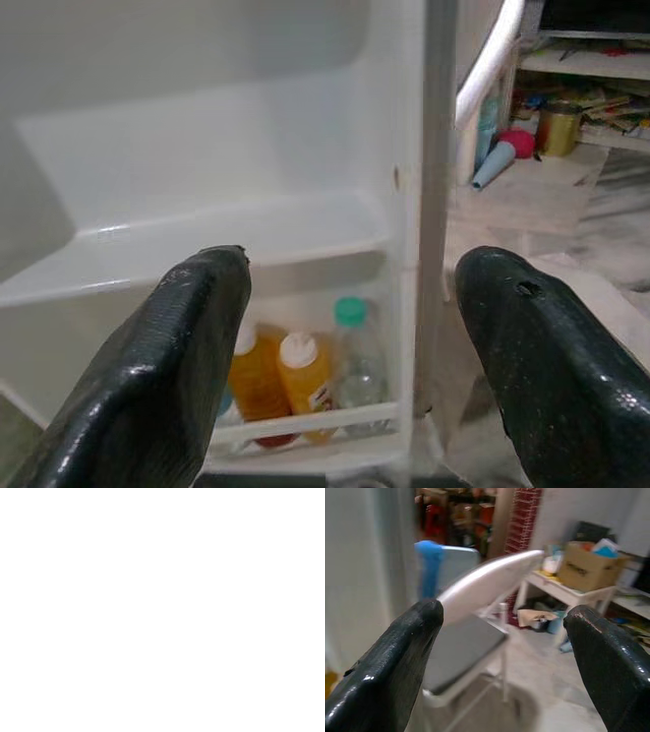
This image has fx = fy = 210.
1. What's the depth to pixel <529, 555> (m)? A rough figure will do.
0.48 m.
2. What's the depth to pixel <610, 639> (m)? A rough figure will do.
0.07 m.
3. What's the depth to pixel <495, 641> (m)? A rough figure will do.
0.78 m.
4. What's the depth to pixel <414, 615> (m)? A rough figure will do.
0.08 m.
